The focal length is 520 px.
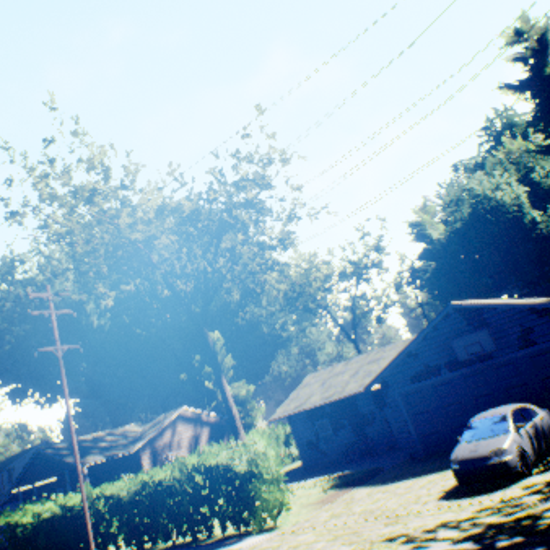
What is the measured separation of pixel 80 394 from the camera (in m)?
73.8

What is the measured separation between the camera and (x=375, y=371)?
34109 millimetres

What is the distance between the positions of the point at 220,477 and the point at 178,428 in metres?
26.1

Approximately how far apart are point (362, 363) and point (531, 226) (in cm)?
2773

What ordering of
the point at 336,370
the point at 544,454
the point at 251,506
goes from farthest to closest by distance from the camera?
the point at 336,370
the point at 251,506
the point at 544,454

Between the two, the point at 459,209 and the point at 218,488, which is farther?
the point at 459,209

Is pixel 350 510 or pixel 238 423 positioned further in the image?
pixel 238 423

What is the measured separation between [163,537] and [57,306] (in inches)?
1964

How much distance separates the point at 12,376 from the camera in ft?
216

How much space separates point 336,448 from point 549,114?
2646 cm

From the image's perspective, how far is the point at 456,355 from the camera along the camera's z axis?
82.2ft

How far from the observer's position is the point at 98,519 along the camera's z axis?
2501cm

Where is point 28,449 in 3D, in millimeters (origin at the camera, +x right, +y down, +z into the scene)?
(-35115, 24297, 73218)

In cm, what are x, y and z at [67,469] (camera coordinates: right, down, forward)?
(-1552, 1409, 3886)

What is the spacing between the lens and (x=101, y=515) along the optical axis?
25.2 m

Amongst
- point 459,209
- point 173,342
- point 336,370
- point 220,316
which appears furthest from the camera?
point 220,316

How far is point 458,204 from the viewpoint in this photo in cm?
5757

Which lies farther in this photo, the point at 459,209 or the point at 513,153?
the point at 513,153

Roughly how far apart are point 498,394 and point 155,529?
1568cm

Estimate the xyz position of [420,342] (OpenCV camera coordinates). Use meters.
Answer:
(6.58, 2.96, 26.35)

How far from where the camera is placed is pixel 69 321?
63.2 metres

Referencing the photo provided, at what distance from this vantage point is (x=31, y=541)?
94.2 ft

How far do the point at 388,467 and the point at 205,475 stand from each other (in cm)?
935
